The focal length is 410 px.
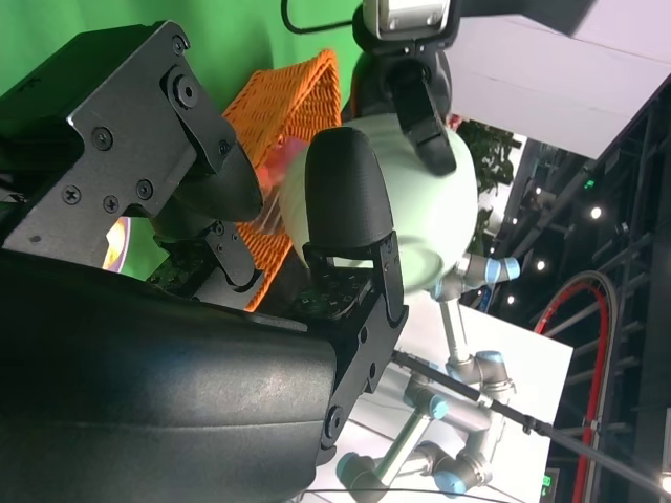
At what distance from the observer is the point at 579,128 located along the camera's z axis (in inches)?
99.42

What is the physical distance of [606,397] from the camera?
10.439 ft

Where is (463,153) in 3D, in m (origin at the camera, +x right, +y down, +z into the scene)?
(0.107, -0.085, 0.355)

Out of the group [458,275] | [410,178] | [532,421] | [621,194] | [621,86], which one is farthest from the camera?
[621,194]

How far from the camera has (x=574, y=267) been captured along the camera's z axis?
4712 millimetres

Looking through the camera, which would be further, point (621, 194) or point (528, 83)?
point (621, 194)

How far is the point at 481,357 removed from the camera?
5.576 ft

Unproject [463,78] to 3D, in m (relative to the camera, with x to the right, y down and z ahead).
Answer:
(0.761, -1.072, 2.513)

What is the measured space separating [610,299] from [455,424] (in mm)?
2956

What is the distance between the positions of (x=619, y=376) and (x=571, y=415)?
55.7 cm

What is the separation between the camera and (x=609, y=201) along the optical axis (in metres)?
4.576

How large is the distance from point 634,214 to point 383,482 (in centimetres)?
396.4

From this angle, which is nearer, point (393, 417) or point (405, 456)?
point (405, 456)

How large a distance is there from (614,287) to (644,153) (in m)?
1.438

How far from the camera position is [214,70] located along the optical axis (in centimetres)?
39.7

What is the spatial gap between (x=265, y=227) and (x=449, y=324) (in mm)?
1361

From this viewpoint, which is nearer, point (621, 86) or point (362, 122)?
point (362, 122)

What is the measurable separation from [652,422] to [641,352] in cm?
68.3

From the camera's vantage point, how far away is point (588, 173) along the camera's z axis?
480.7 centimetres

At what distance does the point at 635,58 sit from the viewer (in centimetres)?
208.2

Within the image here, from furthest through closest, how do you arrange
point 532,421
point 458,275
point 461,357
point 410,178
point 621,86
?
point 621,86
point 461,357
point 458,275
point 532,421
point 410,178

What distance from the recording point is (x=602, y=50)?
6.926 feet

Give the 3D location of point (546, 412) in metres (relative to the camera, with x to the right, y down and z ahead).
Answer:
(0.907, 0.715, 1.782)
